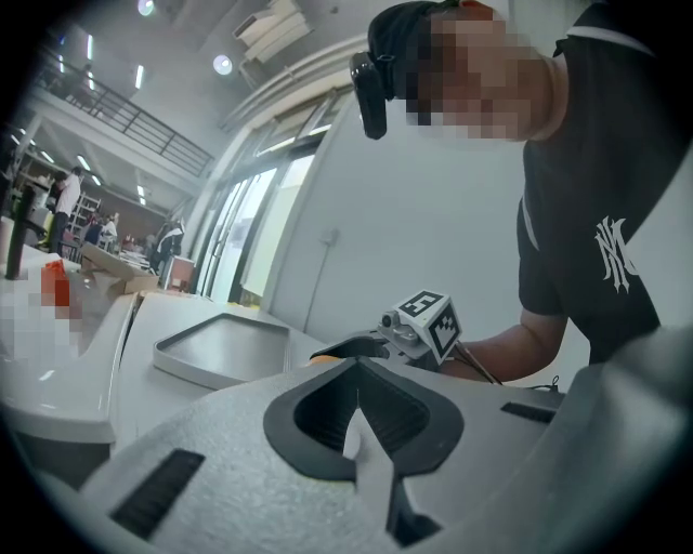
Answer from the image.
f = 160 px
A straight line from the surface at x=245, y=269 to the surface at x=480, y=276 would be 198.1 cm long.
Along the camera's viewing axis, the surface at x=221, y=150 is 271.7 cm out.
Comparing the surface at x=480, y=276 and the surface at x=245, y=269, the more distant object is the surface at x=245, y=269.
Between the surface at x=221, y=150 and the surface at x=245, y=246, the distance is 347.9 cm.
The real-world distance between the surface at x=445, y=214 and the surface at x=272, y=355 is approximately 84.2 cm.
In camera coordinates, the surface at x=445, y=214 has a depth of 66.0 cm.
In this photo, of the surface at x=272, y=355 and the surface at x=357, y=154, the more distant one is the surface at x=357, y=154.
The range from the camera to the surface at x=245, y=246 is 162.7 cm.
